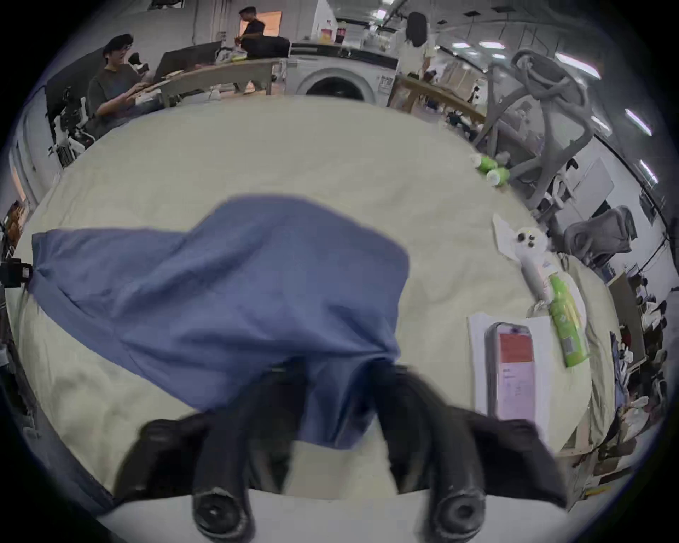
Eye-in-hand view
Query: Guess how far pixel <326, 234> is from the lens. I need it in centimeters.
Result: approx. 17.9 centimeters
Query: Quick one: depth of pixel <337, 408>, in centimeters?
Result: approx. 10.2 centimeters
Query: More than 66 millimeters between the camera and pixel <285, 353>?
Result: yes
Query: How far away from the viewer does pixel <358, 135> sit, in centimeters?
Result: approx. 34.7 centimeters
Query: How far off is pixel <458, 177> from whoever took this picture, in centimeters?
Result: approx. 34.2 centimeters
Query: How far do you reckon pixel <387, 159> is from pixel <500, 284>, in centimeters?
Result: approx. 26.1 centimeters
